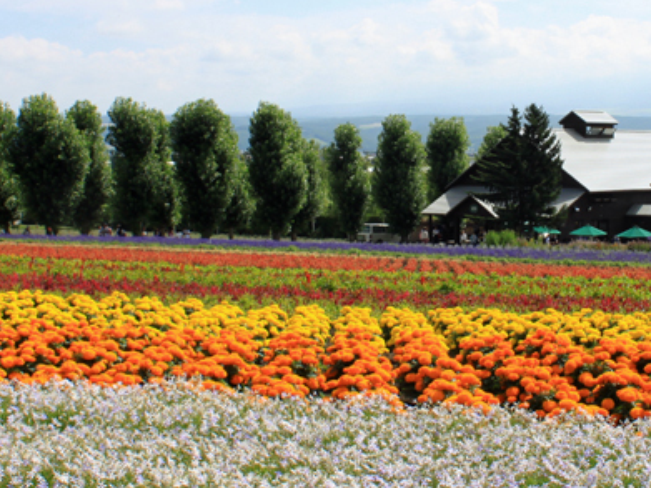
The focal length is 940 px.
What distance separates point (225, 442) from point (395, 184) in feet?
181

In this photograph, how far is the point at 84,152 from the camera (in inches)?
2049

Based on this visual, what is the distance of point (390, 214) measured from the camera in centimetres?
6204

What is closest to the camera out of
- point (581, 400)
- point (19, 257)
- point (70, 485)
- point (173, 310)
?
point (70, 485)

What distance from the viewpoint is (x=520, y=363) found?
8613 millimetres

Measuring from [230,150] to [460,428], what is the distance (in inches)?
1760

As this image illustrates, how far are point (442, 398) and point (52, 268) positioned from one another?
12.8 m

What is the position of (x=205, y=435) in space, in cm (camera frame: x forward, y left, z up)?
(666, 78, -128)

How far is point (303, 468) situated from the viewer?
219 inches

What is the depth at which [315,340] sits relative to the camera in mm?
9785

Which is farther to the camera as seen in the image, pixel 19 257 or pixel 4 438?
pixel 19 257

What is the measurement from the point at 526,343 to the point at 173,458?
456 centimetres

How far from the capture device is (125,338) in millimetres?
10676

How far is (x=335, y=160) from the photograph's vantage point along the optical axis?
63875mm

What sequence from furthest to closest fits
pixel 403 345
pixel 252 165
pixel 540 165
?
pixel 252 165 > pixel 540 165 > pixel 403 345

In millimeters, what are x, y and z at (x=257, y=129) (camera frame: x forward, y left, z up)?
(53131, 3682, 6411)

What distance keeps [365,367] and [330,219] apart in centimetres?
5905

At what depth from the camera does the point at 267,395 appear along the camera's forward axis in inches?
329

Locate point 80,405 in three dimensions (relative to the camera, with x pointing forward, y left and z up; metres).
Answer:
(7.30, 1.74, -1.16)

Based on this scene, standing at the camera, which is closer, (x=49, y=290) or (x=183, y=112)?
(x=49, y=290)

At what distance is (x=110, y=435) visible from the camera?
6.42m

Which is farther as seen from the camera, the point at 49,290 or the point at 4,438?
the point at 49,290

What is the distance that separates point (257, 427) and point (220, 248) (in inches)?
908
